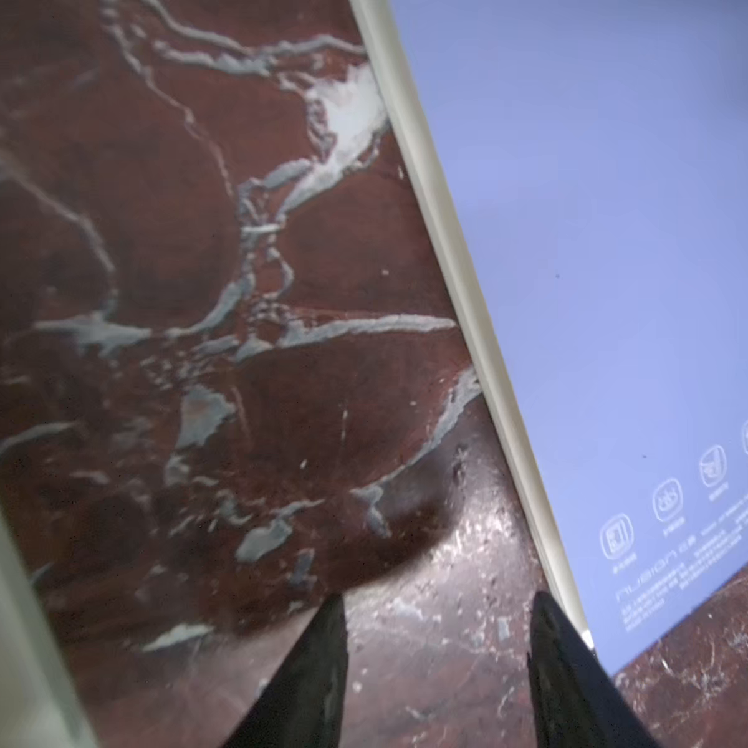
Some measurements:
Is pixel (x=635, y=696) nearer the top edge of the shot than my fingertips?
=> no
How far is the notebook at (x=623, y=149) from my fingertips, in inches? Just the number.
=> 5
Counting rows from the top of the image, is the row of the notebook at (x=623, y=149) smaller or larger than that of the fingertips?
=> smaller
